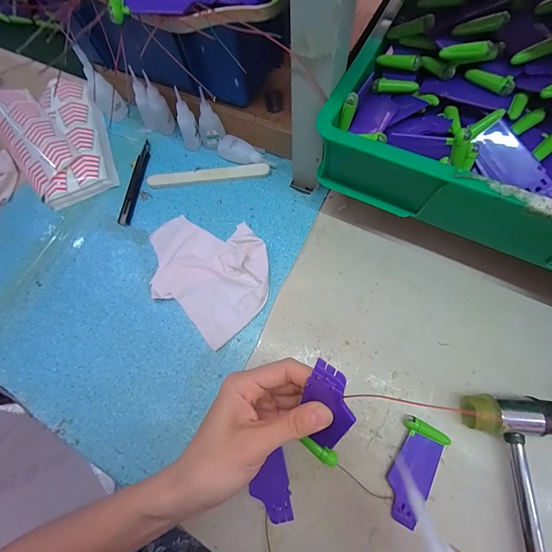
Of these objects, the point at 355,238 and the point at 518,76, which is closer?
the point at 518,76

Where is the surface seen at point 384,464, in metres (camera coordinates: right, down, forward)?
(0.108, 0.188, 0.290)

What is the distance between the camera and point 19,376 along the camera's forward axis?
1.127 ft

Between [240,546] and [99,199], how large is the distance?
44.7 centimetres

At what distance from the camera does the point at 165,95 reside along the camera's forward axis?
417mm

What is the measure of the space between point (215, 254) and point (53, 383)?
0.783ft

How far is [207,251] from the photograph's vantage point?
377 mm

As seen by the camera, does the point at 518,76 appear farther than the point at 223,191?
No

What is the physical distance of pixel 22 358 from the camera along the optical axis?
35.1 cm

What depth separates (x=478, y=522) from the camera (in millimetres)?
270

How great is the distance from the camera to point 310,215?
39.3 centimetres

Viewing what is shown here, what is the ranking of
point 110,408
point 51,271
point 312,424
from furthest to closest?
point 51,271, point 110,408, point 312,424

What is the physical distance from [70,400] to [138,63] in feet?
1.374

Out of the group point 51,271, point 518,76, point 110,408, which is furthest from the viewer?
point 51,271

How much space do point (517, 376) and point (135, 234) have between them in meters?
0.486

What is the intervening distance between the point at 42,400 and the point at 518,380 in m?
0.520

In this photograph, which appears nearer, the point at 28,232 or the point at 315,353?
the point at 315,353

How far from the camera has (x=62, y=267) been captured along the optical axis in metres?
0.391

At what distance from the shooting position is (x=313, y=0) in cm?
21.3

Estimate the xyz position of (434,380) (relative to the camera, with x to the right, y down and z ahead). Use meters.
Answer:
(0.170, 0.112, 0.313)

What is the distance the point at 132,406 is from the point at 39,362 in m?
0.133

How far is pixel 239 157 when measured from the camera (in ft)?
1.375

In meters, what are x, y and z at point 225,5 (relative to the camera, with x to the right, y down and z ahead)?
(-0.044, -0.238, 0.256)
